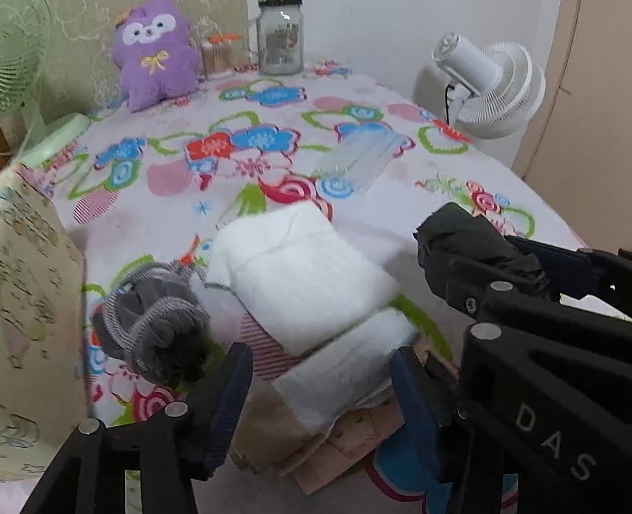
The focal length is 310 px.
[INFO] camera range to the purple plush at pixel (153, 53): 0.353 m
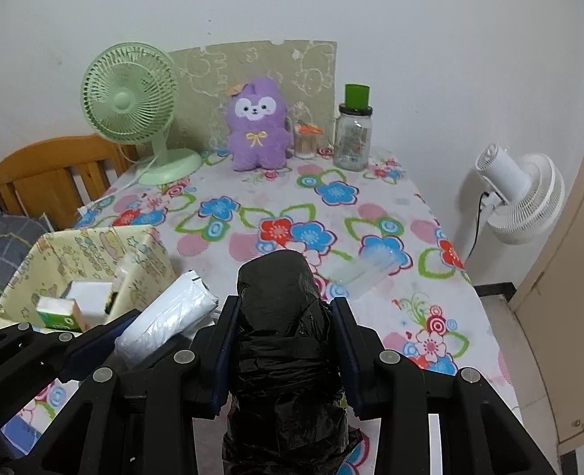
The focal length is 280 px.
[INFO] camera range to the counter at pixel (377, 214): 0.457 m
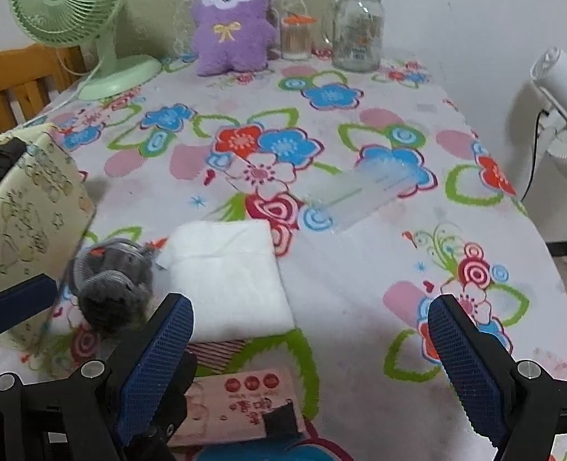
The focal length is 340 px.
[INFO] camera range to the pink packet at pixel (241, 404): 0.165 m
